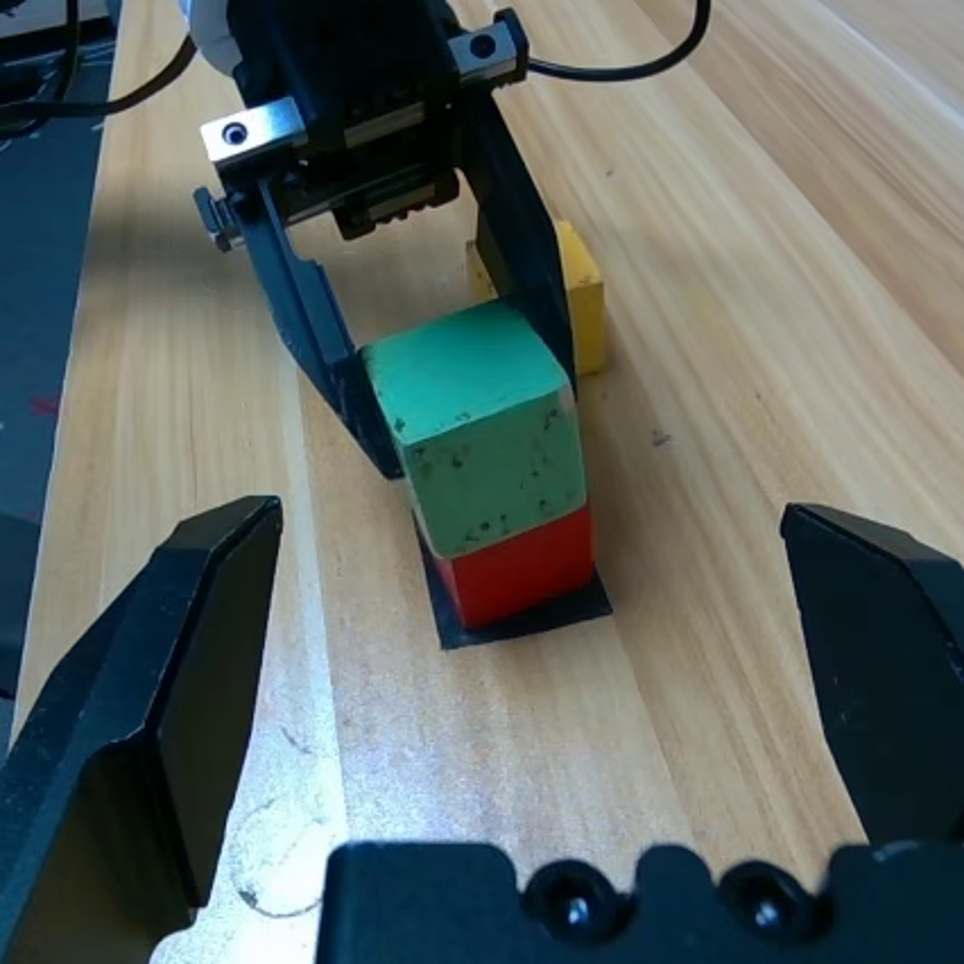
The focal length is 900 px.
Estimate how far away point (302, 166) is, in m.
0.228
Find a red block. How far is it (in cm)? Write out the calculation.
Pixel: (517, 569)
Edge pixels: (453, 597), (593, 545)
Size in pixels = sqrt((593 - 453)**2 + (597 - 545)**2) = 149 px
Real size ~ 4.1 cm
Depth = focal length * real size / size in pixels = 900 * 4.1 / 149 = 24.8 cm
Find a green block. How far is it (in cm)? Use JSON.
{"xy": [471, 431], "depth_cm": 20.2}
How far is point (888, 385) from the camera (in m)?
0.292
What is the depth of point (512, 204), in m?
0.228
